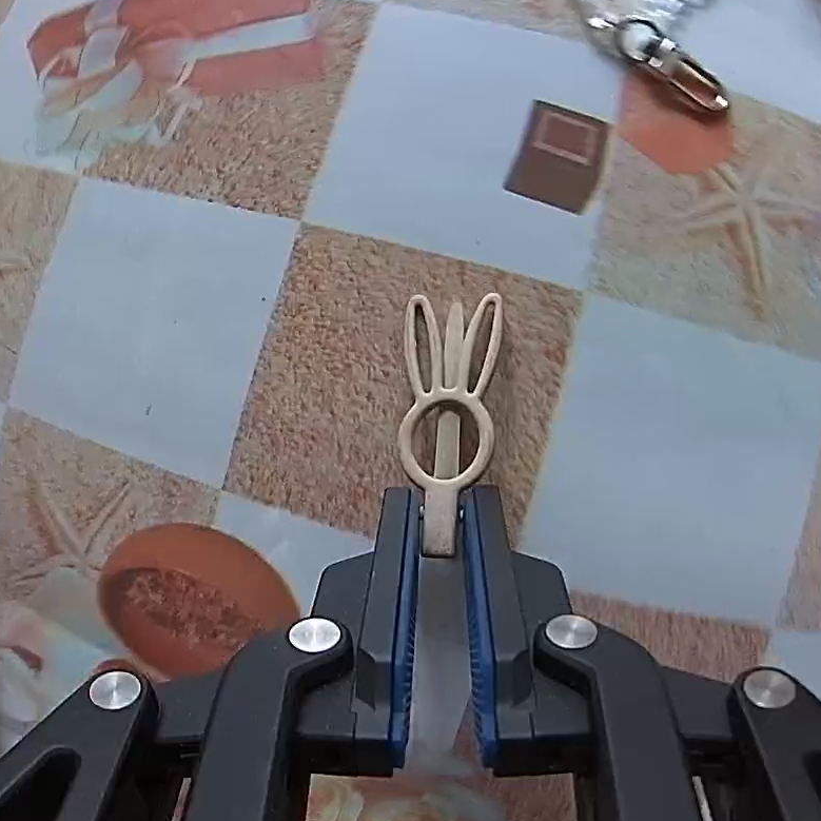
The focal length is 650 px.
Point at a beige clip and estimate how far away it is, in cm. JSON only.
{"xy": [449, 394], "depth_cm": 13.3}
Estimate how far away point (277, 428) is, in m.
0.139
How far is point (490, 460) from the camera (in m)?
0.131
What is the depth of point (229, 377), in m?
0.141
